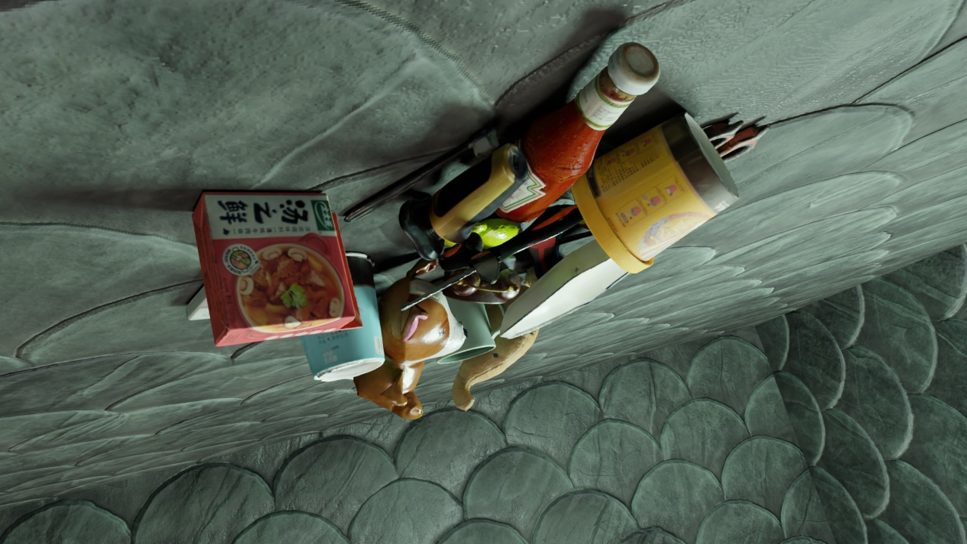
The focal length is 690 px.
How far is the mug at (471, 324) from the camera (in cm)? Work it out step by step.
Endpoints: (448, 297), (448, 363)
Physical span ≈ 9.3 cm
Span in pixels = 363 − 297 = 66 px
Depth = focal length × physical span / span in pixels = 690 × 9.3 / 66 = 97.2 cm
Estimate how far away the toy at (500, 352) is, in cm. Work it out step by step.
Endpoints: (499, 307), (456, 407)
Physical span ≈ 16.3 cm
Span in pixels = √((499 − 456)² + (407 − 307)²) = 109 px
Depth = focal length × physical span / span in pixels = 690 × 16.3 / 109 = 103.2 cm
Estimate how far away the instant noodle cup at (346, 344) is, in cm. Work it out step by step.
Endpoints: (348, 252), (362, 374)
Physical span ≈ 13.6 cm
Span in pixels = √((362 − 348)² + (374 − 252)²) = 123 px
Depth = focal length × physical span / span in pixels = 690 × 13.6 / 123 = 76.3 cm
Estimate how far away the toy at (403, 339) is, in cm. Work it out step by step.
Endpoints: (437, 261), (367, 400)
Physical span ≈ 18.7 cm
Span in pixels = √((437 − 367)² + (400 − 261)²) = 156 px
Depth = focal length × physical span / span in pixels = 690 × 18.7 / 156 = 82.7 cm
